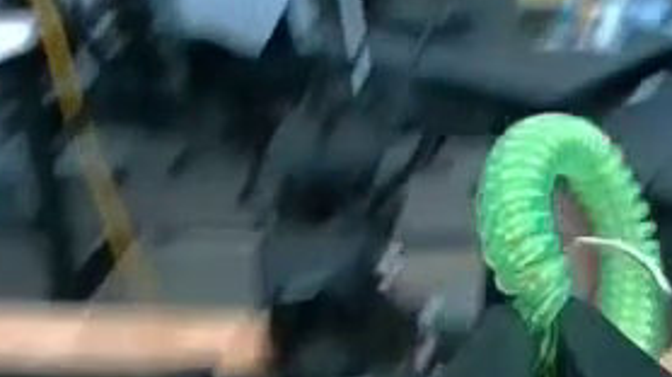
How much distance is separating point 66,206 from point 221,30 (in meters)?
1.04

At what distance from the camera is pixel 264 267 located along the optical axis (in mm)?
387

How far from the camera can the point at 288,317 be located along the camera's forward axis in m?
0.39

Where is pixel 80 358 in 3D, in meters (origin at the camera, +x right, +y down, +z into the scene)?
(-0.218, 0.149, 0.713)

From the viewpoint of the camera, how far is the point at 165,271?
2473mm

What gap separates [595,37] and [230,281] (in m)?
1.52

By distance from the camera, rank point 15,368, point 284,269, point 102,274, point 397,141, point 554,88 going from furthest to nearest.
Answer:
1. point 102,274
2. point 554,88
3. point 15,368
4. point 397,141
5. point 284,269

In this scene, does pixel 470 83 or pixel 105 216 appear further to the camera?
pixel 105 216

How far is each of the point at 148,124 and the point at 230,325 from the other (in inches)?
112.64

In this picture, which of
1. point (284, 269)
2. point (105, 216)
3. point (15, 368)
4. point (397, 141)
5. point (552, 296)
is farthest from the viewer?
point (105, 216)

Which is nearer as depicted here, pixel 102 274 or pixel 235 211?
pixel 102 274

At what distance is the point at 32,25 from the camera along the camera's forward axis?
2081mm

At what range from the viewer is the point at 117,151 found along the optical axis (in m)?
3.35

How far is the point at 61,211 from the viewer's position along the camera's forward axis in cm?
215.3

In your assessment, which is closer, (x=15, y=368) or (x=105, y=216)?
(x=15, y=368)

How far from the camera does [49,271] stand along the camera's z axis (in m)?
2.22

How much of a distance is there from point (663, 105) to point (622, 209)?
103.9cm

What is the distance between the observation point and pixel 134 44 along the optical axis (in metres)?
3.40

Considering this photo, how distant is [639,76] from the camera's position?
111.5 centimetres

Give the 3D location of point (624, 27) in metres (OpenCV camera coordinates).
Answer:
(0.465, -0.260, 1.217)

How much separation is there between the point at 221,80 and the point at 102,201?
2.140 feet

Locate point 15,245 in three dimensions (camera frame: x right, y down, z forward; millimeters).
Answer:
(-992, 181, 2622)

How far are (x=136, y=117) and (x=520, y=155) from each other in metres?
3.52
